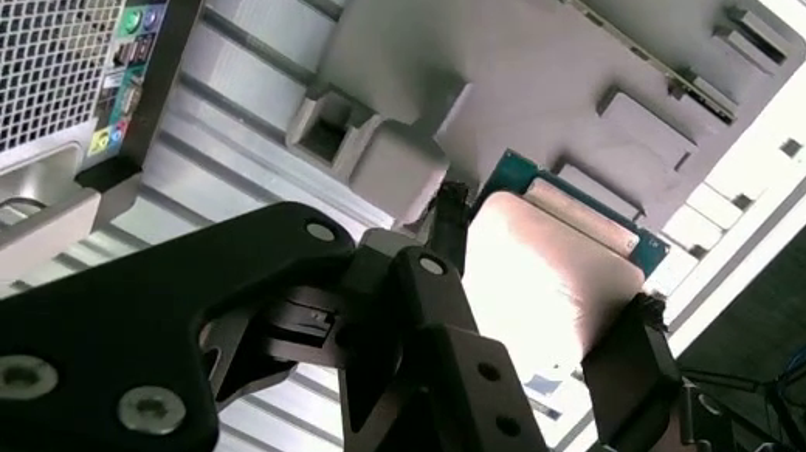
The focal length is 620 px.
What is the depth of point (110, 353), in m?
0.067
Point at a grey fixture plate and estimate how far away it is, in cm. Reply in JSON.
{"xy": [436, 16], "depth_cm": 32.3}
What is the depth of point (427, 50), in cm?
33.1
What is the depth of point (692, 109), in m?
0.319
